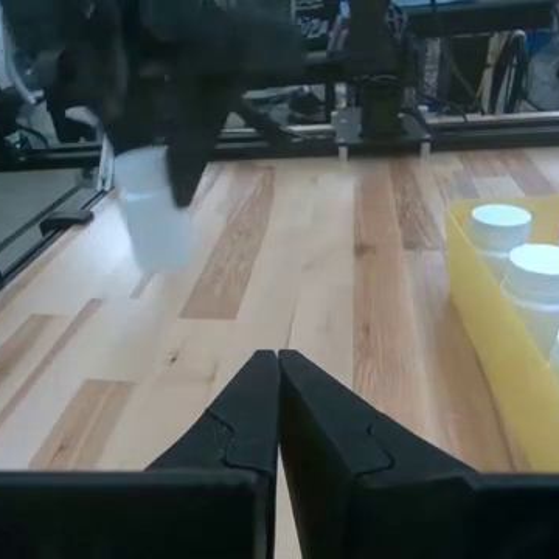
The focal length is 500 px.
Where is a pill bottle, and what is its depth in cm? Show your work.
Location: (500, 222)
Edge pixels: (479, 256), (512, 205)
Span in the image = sqrt((512 - 479)^2 + (256 - 205)^2) = 61 px
Physical span ≈ 4.1 cm
Distance from the camera = focal length * physical span / span in the image = 500 * 4.1 / 61 = 33.6 cm
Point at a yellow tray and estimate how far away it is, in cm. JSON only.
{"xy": [545, 427], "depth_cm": 21.8}
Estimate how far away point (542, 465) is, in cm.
22.6
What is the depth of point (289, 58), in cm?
25.7
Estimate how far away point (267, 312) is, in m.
0.389
